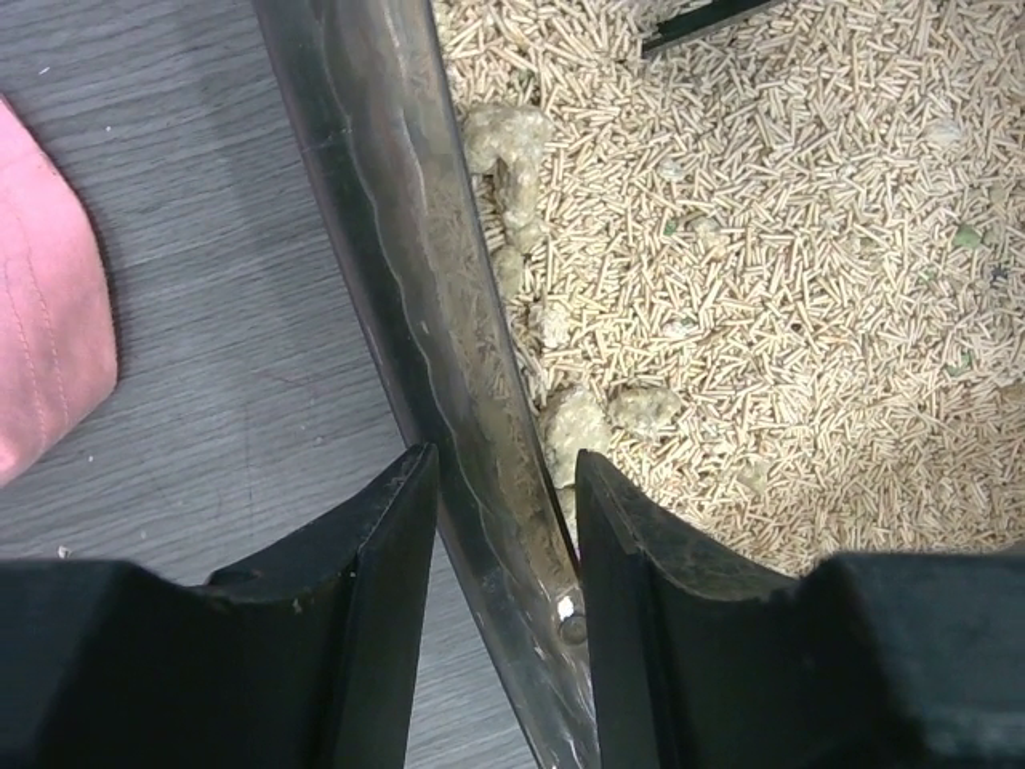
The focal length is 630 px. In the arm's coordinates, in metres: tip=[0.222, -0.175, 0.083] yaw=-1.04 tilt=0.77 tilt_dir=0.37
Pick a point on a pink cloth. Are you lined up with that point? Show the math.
Pink cloth: pixel (58, 359)
Going straight down, the gripper lands at: (503, 458)
Gap right in the picture ≈ -0.122 m
Gap up in the picture ≈ 0.019 m
Picture right, in the arm's axes = (cos(yaw), sin(yaw)) = (cos(-1.04), sin(-1.04)) = (0.506, -0.862)
Picture up, in the arm's axes = (-sin(yaw), cos(yaw)) = (0.862, 0.506)
Move = gap right · picture right + gap up · picture up = -0.122 · (0.506, -0.862) + 0.019 · (0.862, 0.506) = (-0.045, 0.115) m
Target = tip + move = (0.222, -0.175) + (-0.045, 0.115) = (0.177, -0.060) m
Distance to move = √((-0.045)² + 0.115²) = 0.123 m
Lined up (within 0.02 m)? 0.123 ≥ 0.02, so no
